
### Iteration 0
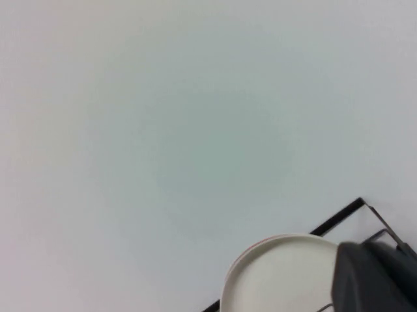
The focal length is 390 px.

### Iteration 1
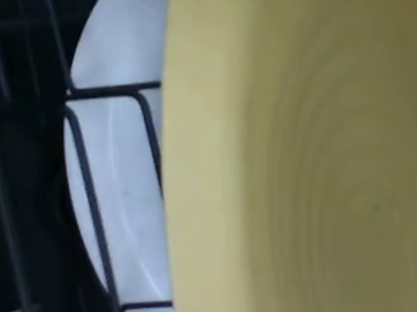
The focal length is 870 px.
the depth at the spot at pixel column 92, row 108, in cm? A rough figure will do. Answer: around 33cm
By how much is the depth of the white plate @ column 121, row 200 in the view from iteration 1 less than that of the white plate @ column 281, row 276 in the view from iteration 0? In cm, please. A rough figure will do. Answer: 13cm
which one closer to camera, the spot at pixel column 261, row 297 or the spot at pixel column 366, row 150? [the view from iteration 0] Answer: the spot at pixel column 261, row 297
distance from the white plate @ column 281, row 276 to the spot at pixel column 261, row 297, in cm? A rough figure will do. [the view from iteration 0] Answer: around 4cm
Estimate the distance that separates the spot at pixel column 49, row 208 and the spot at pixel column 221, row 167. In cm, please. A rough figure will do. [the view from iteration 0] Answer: around 27cm
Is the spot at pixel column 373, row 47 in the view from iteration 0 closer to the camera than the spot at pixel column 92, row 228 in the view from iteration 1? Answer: no
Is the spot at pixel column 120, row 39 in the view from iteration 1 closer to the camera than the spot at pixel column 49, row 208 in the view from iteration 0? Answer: yes
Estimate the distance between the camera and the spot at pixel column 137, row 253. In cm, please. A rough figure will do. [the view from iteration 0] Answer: around 60cm
